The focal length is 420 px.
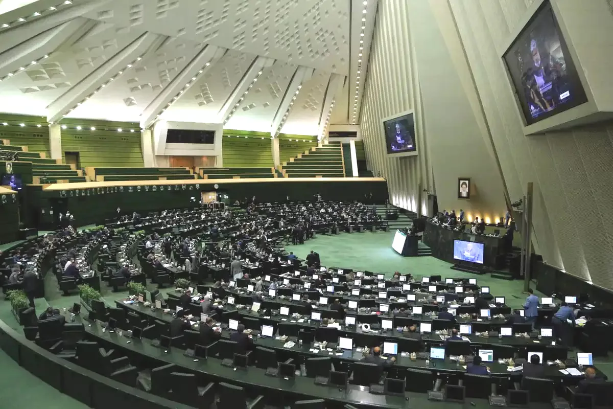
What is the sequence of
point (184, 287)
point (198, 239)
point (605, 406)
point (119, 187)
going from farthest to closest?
point (119, 187)
point (198, 239)
point (184, 287)
point (605, 406)

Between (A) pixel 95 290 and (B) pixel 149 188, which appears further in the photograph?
(B) pixel 149 188

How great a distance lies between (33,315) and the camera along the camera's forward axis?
9.11 meters

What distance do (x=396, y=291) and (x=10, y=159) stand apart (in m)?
21.1

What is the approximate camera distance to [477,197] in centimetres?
2098

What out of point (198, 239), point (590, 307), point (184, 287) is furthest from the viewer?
point (198, 239)

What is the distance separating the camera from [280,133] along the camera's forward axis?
151 ft

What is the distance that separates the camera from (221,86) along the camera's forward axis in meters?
33.5

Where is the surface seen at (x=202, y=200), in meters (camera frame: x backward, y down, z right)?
(-34.19, -0.31, -8.39)

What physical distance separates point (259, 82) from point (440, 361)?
30929 mm

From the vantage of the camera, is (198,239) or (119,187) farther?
(119,187)

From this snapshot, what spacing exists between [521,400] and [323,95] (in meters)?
37.7

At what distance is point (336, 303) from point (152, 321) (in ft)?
14.2

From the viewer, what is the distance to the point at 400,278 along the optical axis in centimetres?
1464

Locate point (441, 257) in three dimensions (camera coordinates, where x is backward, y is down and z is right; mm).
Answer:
(-20281, 2531, 6469)

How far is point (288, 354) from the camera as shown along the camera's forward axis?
8188mm

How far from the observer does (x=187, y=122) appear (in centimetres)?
3566

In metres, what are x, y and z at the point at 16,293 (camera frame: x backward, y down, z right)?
(-11.05, 2.31, -7.56)

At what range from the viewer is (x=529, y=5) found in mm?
9992

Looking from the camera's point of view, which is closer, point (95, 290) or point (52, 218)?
point (95, 290)

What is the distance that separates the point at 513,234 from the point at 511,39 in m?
9.38

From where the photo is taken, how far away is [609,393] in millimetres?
5941

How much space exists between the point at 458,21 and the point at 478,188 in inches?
323
